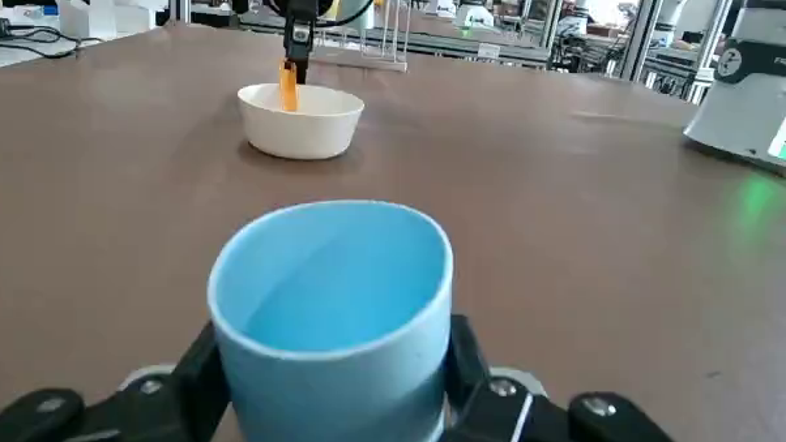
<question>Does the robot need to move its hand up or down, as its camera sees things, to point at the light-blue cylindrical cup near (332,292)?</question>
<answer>up</answer>
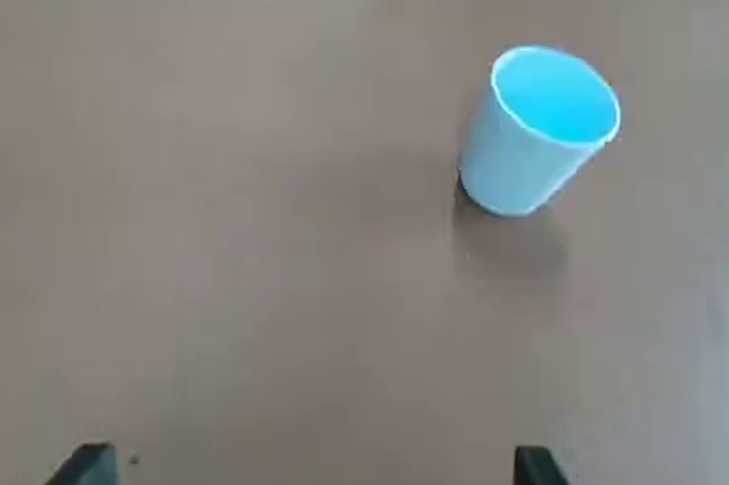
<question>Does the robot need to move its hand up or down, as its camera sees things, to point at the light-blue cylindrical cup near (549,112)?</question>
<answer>up</answer>
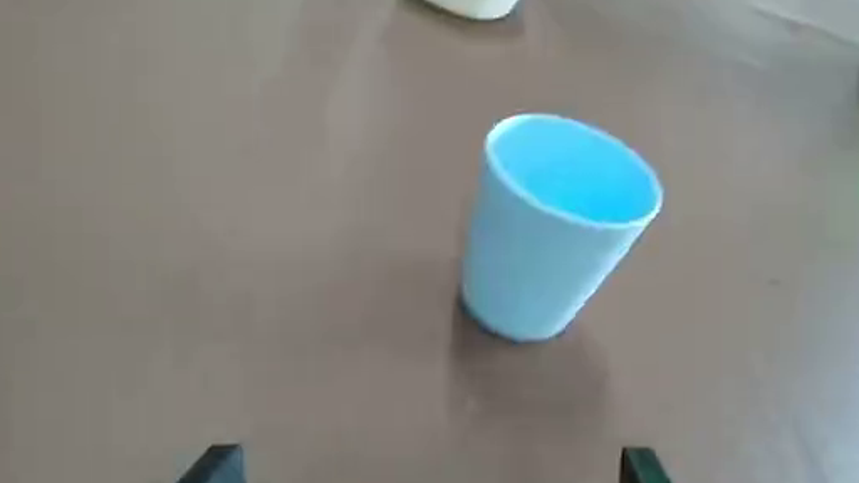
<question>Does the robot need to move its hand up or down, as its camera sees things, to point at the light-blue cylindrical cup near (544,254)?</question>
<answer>up</answer>
